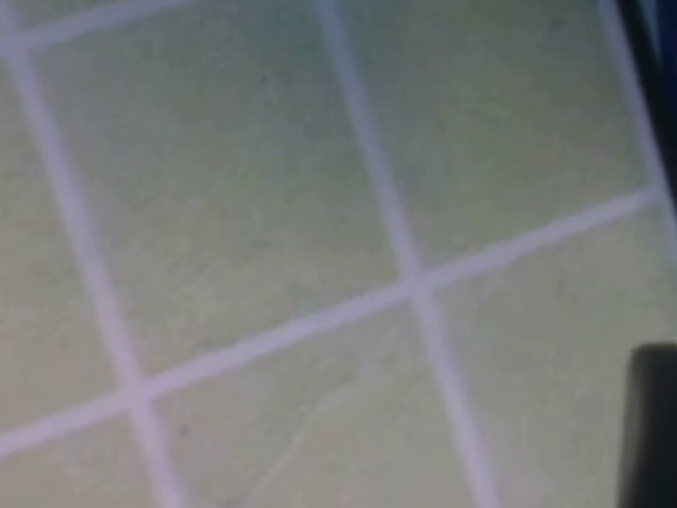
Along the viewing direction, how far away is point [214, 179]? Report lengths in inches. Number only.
6.3
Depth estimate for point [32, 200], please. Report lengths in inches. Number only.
6.1
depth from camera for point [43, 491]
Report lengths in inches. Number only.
6.2
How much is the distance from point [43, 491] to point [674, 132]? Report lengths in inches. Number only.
3.9
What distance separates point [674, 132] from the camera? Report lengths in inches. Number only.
6.5
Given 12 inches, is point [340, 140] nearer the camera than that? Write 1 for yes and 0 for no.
1
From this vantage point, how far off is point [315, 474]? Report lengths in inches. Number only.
6.4
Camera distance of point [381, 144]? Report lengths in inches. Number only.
6.4
